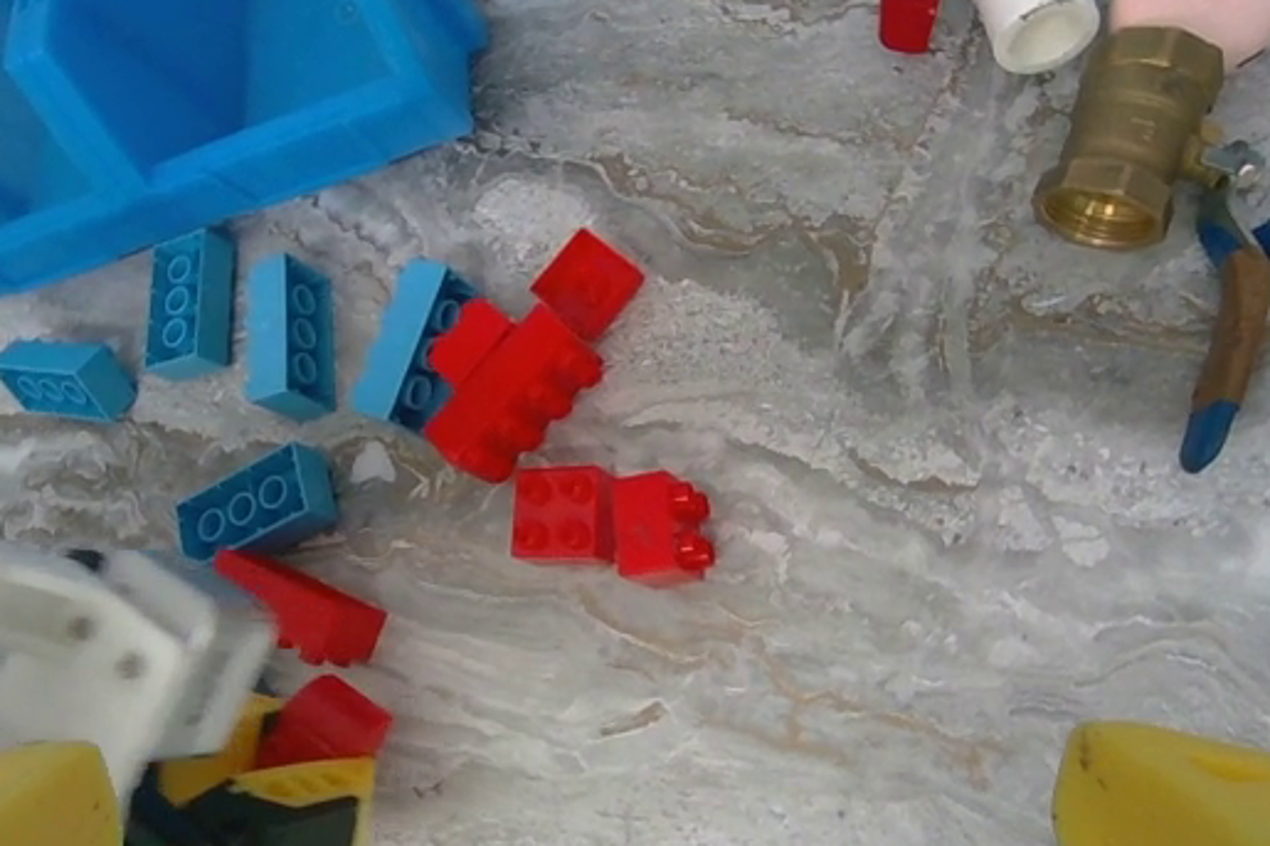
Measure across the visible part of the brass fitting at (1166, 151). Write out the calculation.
Actual size ≈ 4.6 cm
Edge pixels: (1074, 114), (1228, 176)
Apparent size = √((1228 − 1074)² + (176 − 114)²) = 166 px
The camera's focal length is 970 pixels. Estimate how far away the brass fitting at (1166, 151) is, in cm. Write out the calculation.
Depth = focal length × actual size / apparent size = 970 × 4.6 / 166 = 26.9 cm
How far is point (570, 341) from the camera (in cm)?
33.7
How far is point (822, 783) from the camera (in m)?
0.29
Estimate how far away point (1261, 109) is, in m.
0.29
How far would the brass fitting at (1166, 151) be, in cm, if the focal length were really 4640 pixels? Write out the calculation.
Depth = focal length × actual size / apparent size = 4640 × 4.6 / 166 = 128.6 cm
